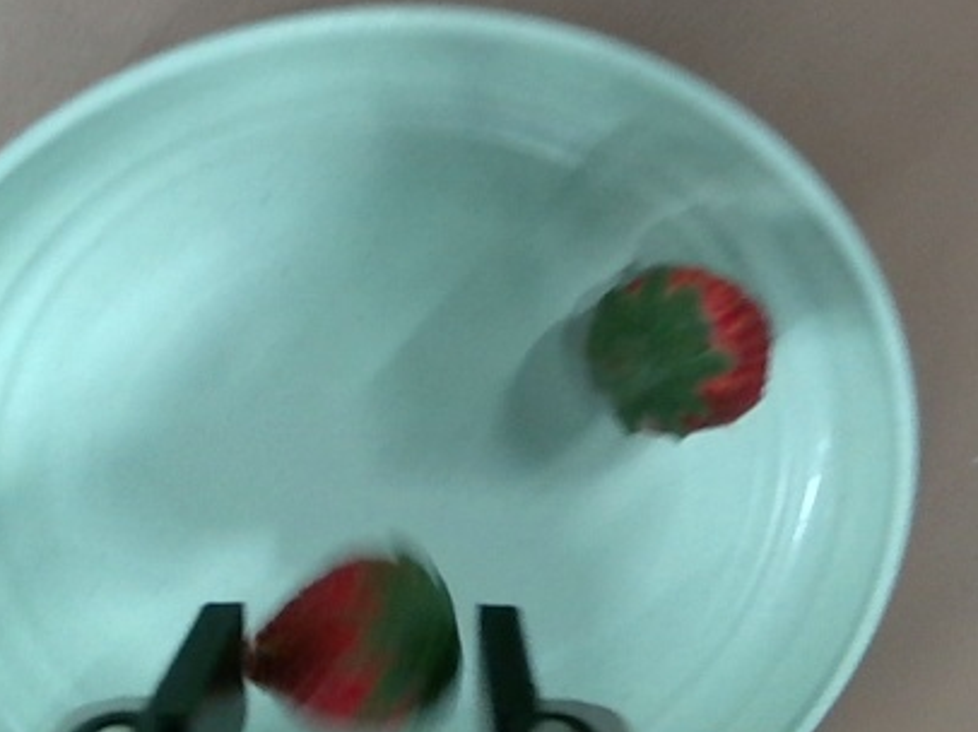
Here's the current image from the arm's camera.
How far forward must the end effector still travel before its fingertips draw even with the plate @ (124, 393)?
Still 1.7 cm.
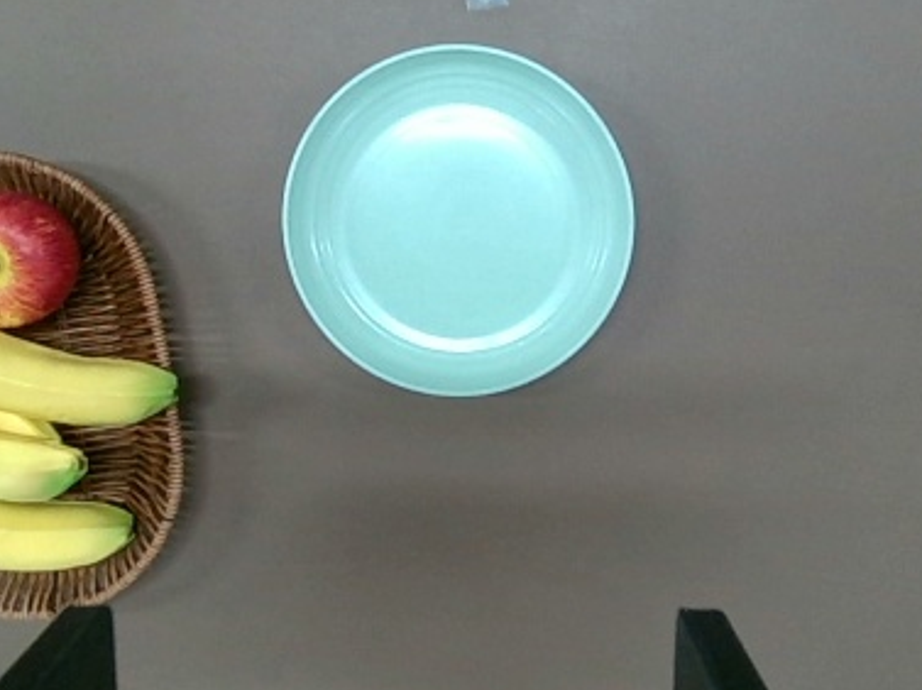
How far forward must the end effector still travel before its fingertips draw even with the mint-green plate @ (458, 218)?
Still 39.5 cm.
